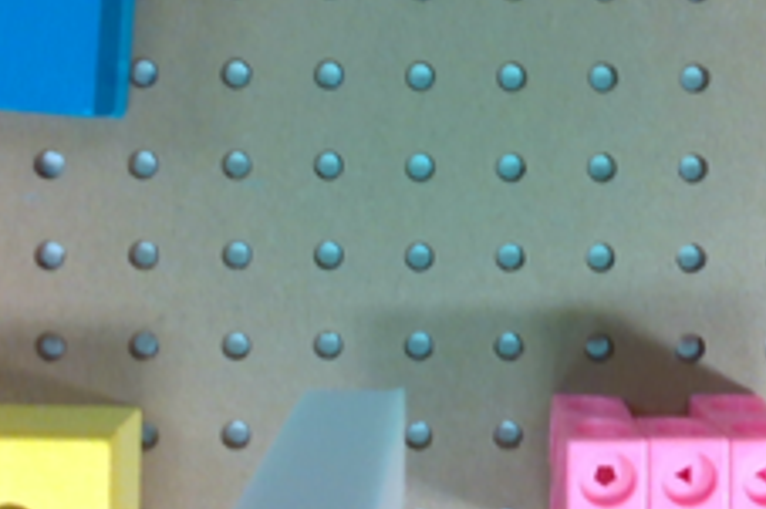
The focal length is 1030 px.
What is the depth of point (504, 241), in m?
0.29
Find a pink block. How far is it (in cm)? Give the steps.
Pixel: (690, 450)
Edge pixels: (649, 468), (727, 468)
Apparent span = 727 - 649 = 78 px
Real span ≈ 1.9 cm
Distance from the camera = focal length * real span / apparent span = 1030 * 1.9 / 78 = 25.1 cm
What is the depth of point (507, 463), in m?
0.29
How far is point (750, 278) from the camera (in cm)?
29.1
